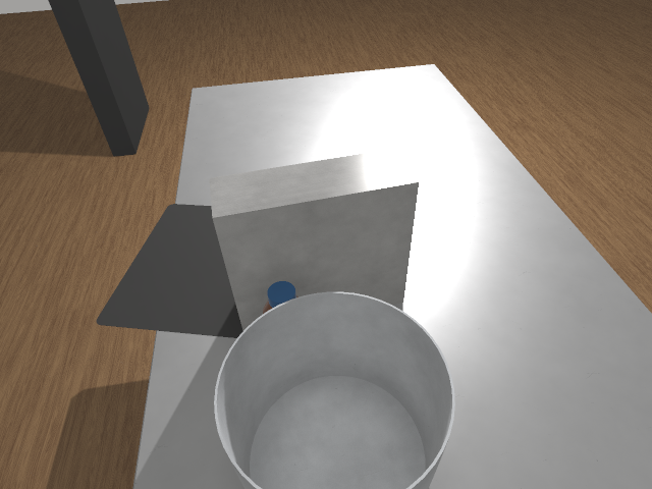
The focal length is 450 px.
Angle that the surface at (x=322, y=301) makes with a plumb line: 0 degrees
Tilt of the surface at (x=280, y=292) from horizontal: 0 degrees
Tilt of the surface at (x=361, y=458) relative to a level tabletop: 0 degrees
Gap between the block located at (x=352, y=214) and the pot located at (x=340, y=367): 7 cm
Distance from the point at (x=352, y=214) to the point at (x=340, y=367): 17 cm
